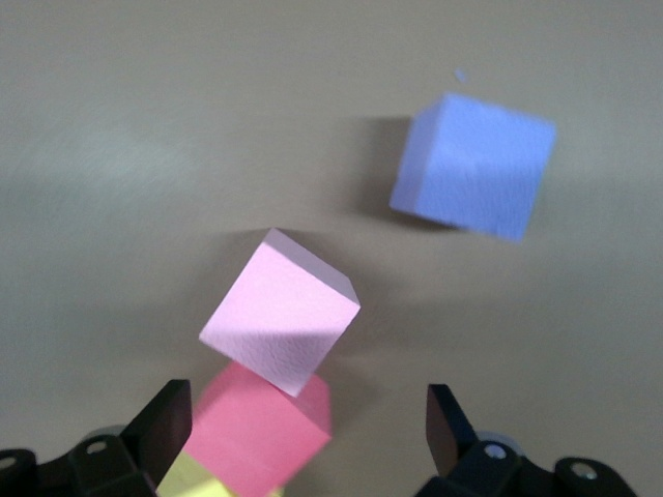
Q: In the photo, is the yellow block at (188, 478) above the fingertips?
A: No.
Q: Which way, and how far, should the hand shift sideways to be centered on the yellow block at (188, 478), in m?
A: The off-center distance of the yellow block at (188, 478) from the gripper centerline is 0.082 metres left.
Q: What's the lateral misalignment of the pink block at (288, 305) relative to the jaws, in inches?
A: I need to move sideways to line up with the pink block at (288, 305), and the move is 0.5 inches left.
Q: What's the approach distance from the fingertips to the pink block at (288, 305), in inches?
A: For the fingertips to be even with the pink block at (288, 305), the arm must advance 1.6 inches.
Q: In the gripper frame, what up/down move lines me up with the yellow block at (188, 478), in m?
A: In the gripper's own frame, the vertical correction needed to align with the yellow block at (188, 478) is 0.087 metres down.
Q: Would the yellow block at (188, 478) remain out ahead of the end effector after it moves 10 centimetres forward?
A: No
